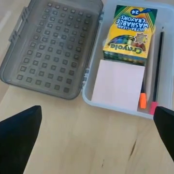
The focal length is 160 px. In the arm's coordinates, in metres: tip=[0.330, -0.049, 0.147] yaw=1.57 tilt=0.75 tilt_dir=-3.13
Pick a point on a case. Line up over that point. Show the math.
Case: pixel (167, 57)
Going straight down, the gripper lands at: (90, 138)
Offset right in the picture: about 0.140 m
Offset up in the picture: about 0.136 m
Picture right, in the arm's axes = (cos(yaw), sin(yaw)) = (cos(1.57), sin(1.57)) = (0.001, 1.000)
Picture up, in the arm's axes = (-sin(yaw), cos(yaw)) = (-1.000, 0.001)
Move = offset right * picture right + offset up * picture up = 0.140 * (0.001, 1.000) + 0.136 * (-1.000, 0.001) = (-0.136, 0.140) m
Target = tip + move = (0.330, -0.049) + (-0.136, 0.140) = (0.194, 0.091) m
Length of the move = sqrt((-0.136)^2 + 0.140^2) = 0.195 m
Already lined up (within 0.02 m)? 0.195 >= 0.02, so no
